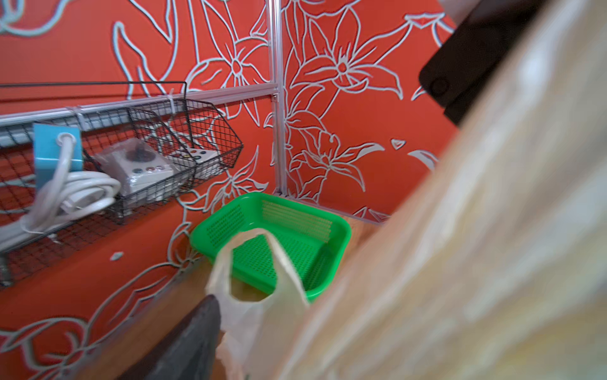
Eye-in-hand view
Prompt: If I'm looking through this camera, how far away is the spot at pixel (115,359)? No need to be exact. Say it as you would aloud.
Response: sixteen inches

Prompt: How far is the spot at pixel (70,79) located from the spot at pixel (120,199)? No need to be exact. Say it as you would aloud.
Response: eight inches

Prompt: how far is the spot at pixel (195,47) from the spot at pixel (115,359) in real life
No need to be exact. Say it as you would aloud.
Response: twenty-four inches

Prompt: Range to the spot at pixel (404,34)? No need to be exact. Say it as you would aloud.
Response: twenty-two inches

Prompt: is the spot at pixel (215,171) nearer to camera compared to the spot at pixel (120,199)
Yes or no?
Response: no

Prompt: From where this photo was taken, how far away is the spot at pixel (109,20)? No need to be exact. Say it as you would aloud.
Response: thirteen inches

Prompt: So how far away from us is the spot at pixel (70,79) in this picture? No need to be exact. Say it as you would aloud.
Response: twelve inches

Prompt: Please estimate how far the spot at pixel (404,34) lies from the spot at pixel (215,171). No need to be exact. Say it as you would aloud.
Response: twenty-three inches

